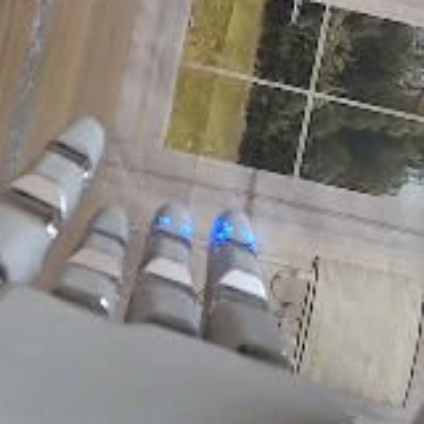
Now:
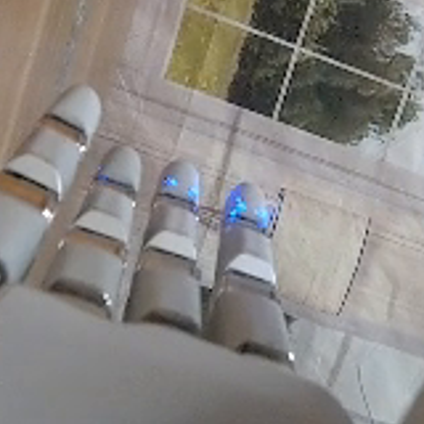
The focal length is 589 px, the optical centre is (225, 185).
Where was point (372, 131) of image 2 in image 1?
[411, 176]
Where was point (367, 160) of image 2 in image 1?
[410, 210]
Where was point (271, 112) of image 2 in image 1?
[291, 170]
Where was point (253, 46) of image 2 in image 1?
[260, 98]
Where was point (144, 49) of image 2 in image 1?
[137, 117]
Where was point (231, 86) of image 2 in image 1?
[242, 146]
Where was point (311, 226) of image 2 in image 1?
[355, 298]
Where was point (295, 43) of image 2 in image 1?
[308, 89]
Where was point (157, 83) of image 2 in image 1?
[156, 153]
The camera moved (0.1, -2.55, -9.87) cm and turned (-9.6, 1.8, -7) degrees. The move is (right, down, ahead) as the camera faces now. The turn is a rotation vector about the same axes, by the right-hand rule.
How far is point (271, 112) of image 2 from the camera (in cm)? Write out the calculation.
Match in image 1: (291, 170)
Lens distortion: small, but non-square pixels can throw off triangulation
Estimated depth ≈ 64.5 cm
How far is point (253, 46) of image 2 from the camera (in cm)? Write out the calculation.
Match in image 1: (260, 98)
Lens distortion: small, but non-square pixels can throw off triangulation
Estimated depth ≈ 63.2 cm
